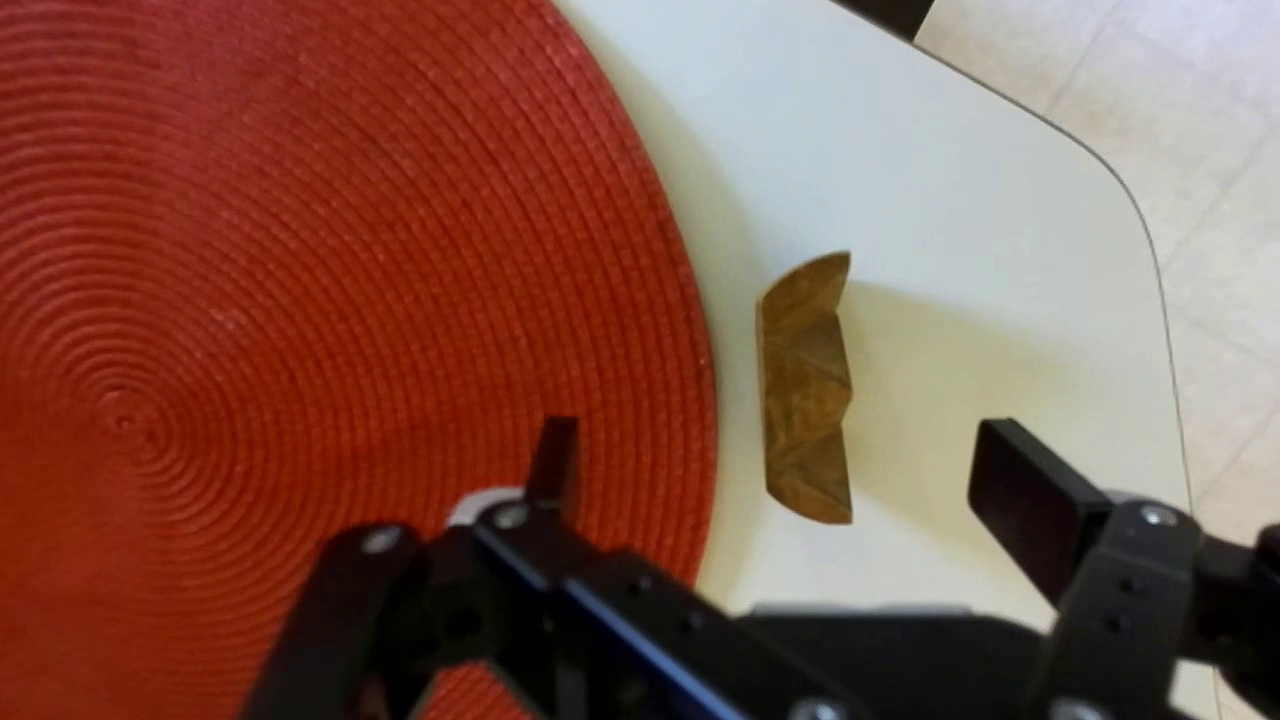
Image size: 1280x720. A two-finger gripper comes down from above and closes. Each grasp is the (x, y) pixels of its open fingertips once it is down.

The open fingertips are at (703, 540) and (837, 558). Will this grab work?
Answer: No

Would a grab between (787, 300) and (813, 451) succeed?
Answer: No

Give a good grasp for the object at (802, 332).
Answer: [[719, 382], [883, 374]]

